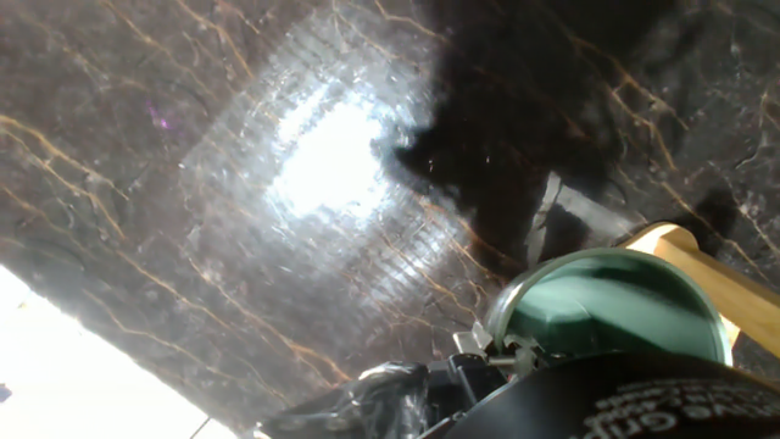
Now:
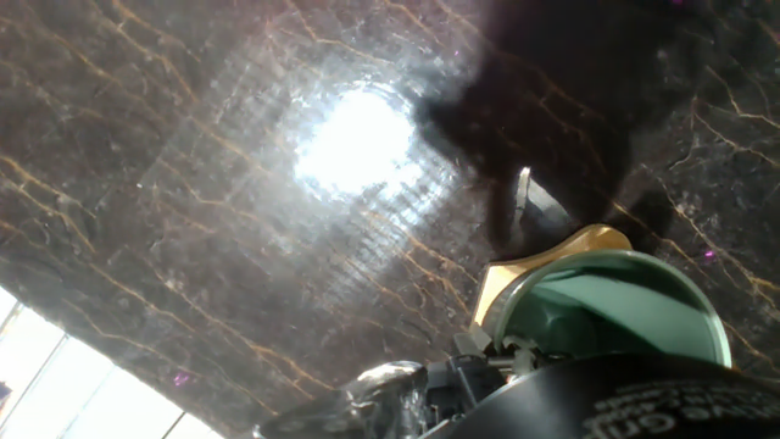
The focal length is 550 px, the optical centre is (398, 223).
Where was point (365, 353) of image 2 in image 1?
[411, 354]
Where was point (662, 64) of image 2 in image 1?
[734, 58]
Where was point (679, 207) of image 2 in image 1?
[743, 208]
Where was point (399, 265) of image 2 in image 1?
[455, 260]
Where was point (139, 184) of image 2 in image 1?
[181, 164]
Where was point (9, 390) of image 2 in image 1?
[9, 393]
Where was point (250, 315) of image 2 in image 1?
[291, 311]
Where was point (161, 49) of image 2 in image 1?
[217, 17]
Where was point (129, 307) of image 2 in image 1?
[158, 301]
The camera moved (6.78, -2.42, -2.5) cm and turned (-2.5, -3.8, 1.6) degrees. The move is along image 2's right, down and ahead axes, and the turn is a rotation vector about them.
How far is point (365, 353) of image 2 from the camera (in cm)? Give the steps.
Same point in image 1: (411, 354)
Lens distortion: small
Corrected for the turn = (411, 354) rotated by (2.5, 3.8, -1.6) degrees = (451, 328)
Shift in x = 451 - 365 = 86 px
Pixels from centre = 451 - 398 = 53 px
Depth = (focal length * move right - pixels from centre * move ahead) / shift = (550 * 6.78 - 53 * (-2.5)) / 86 = (3729 - (-132.5)) / 86 = 3861.5 / 86 = 44.9 cm
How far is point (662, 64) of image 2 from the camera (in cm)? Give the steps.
Same point in image 1: (734, 58)
Lens distortion: small
Corrected for the turn = (734, 58) rotated by (2.5, 3.8, -1.6) degrees = (786, 13)
Shift in x = 786 - 662 = 124 px
Pixels from centre = 786 - 398 = 388 px
Depth = (focal length * move right - pixels from centre * move ahead) / shift = (550 * 6.78 - 388 * (-2.5)) / 124 = (3729 - (-970)) / 124 = 4699 / 124 = 37.9 cm
